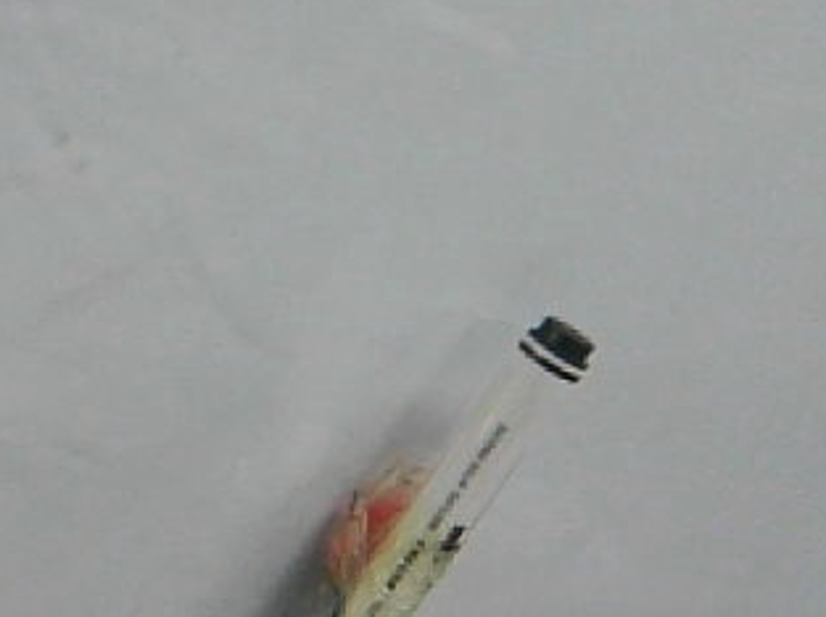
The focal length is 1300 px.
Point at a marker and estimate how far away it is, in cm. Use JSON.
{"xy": [428, 512], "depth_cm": 29.1}
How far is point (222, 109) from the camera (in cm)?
24.8
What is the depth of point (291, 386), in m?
0.28
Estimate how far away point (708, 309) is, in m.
0.31
